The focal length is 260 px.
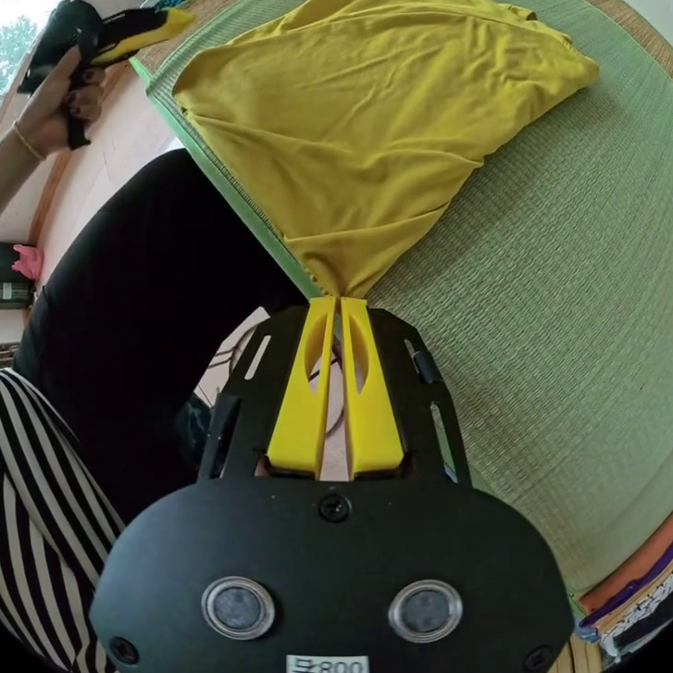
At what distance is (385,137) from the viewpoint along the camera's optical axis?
0.692 ft

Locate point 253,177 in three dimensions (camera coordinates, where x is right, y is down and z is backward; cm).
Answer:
(-8.7, -16.1, -22.9)

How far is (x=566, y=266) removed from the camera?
0.20 metres

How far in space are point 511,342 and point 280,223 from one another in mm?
253

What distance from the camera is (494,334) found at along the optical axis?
0.741ft

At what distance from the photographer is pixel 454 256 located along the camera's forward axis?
0.745 ft

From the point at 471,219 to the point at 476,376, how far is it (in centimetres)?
15.3

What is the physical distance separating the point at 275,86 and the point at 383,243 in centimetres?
23.4

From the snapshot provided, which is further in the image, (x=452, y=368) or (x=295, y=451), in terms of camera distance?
(x=452, y=368)

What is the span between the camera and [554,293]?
0.20 metres

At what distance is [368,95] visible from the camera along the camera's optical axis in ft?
0.67

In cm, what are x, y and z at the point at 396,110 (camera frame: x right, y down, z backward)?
(6.3, -23.1, -20.1)

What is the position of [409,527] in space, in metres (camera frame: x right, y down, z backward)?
(0.015, 0.039, -0.045)

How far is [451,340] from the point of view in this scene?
237 mm

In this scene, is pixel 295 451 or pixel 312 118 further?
pixel 312 118

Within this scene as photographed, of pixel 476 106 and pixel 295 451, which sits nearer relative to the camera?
pixel 295 451

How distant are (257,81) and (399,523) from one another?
38.7 cm

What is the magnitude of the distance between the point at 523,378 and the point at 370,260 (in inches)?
7.59

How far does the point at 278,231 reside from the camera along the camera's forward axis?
23.8 centimetres

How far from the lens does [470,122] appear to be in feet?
0.60

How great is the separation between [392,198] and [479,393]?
0.675ft
